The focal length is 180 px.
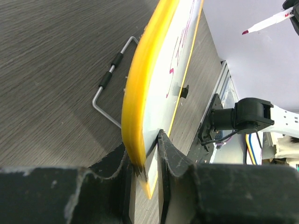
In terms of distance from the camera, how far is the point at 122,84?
0.947 feet

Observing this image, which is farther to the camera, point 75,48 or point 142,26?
point 142,26

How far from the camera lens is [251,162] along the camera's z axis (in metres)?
0.87

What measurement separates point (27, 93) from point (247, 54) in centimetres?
71.9

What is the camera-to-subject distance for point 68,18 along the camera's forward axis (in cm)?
22.7

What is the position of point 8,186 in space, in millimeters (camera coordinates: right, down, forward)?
(-24, 13, 31)

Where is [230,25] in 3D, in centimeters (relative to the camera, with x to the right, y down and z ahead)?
(28.0, -30.3, 63.1)

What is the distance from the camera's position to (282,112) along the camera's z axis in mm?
450

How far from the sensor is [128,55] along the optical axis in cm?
30.6

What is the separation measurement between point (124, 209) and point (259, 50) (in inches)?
29.73

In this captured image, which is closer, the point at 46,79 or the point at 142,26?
the point at 46,79

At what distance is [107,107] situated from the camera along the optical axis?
0.861 feet

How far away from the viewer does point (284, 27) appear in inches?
22.38

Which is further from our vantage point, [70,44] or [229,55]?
[229,55]

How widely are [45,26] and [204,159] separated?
451mm

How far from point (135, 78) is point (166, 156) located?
0.151ft

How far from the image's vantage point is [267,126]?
0.44 meters
